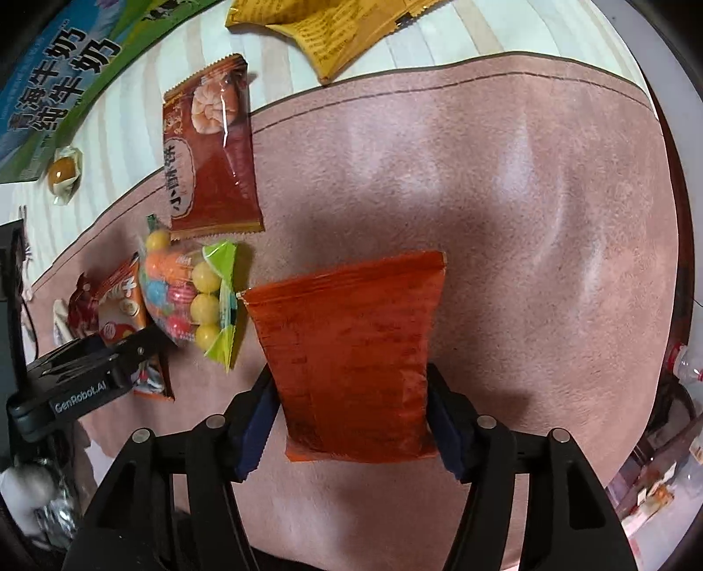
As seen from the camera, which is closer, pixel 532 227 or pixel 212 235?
pixel 532 227

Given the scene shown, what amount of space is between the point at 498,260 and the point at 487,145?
43mm

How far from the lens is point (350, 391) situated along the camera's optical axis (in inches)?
3.46

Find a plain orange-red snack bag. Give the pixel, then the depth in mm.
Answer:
(356, 351), 84 mm

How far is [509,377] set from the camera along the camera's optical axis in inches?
3.78

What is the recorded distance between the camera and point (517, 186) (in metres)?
0.079

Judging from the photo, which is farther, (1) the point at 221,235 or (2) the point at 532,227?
(1) the point at 221,235

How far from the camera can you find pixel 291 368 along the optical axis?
0.293 ft

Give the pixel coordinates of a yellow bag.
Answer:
(333, 34)

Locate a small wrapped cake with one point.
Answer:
(63, 174)

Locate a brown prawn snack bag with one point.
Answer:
(206, 153)

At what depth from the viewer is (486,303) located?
0.304ft

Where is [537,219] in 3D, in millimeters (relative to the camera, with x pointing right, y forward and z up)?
(70, 80, 28)

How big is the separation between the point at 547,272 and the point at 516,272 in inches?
0.54

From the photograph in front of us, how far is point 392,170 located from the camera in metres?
0.092

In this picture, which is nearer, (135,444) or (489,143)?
(135,444)

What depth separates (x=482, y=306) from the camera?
0.307 feet

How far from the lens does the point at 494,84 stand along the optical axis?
6.9 cm

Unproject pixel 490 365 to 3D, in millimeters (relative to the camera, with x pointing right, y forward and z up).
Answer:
(58, 97, -28)

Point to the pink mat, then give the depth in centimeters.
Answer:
(505, 197), 8.2 centimeters

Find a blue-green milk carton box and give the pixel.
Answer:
[61, 66]

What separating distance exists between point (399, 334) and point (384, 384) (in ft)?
0.059

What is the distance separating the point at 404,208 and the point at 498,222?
0.115 ft
